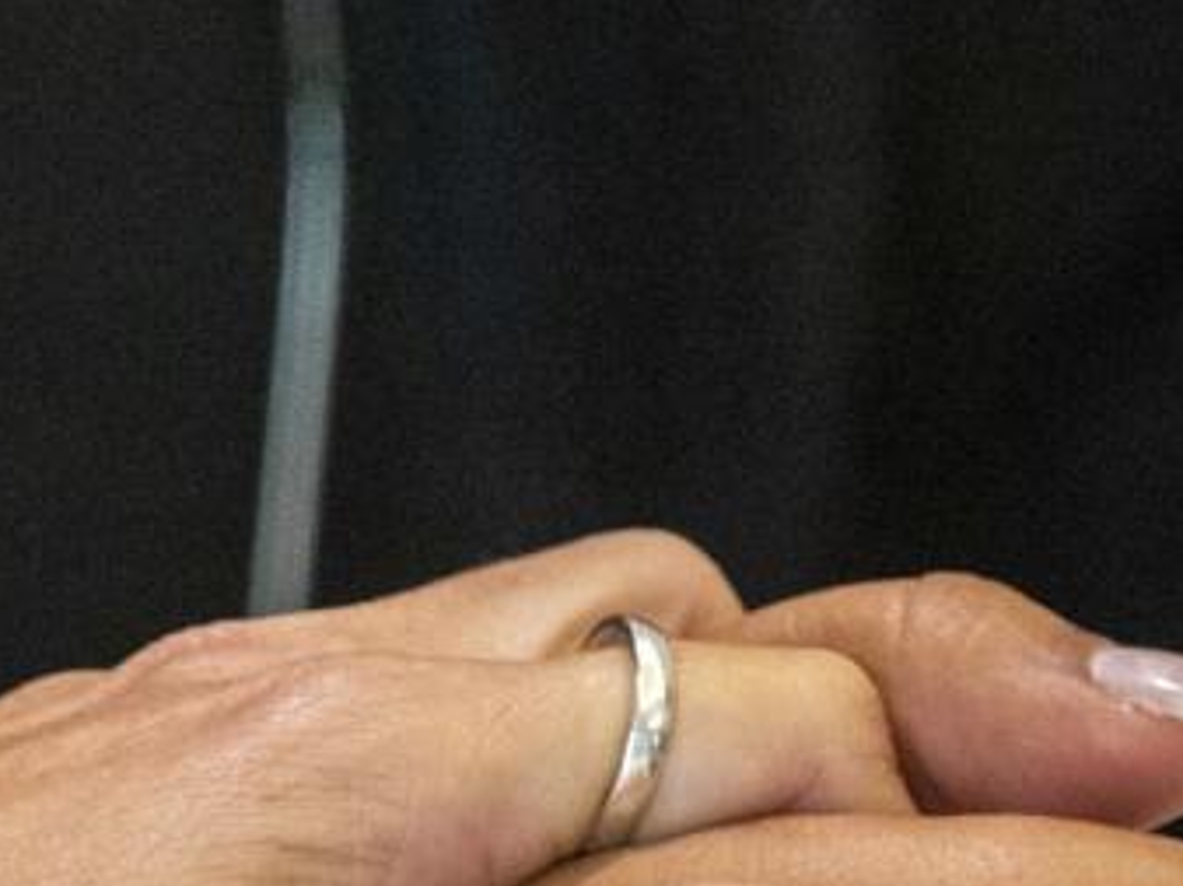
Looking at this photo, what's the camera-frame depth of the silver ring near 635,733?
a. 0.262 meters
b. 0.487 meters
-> b
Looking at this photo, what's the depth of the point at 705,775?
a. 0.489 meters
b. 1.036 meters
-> a
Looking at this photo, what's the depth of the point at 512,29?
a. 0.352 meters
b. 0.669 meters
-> b
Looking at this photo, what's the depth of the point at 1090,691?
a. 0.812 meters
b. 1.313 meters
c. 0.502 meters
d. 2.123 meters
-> c
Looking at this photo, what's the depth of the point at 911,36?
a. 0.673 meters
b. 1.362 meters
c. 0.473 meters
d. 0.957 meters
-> a
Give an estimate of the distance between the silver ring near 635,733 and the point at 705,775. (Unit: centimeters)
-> 0.7 centimeters.
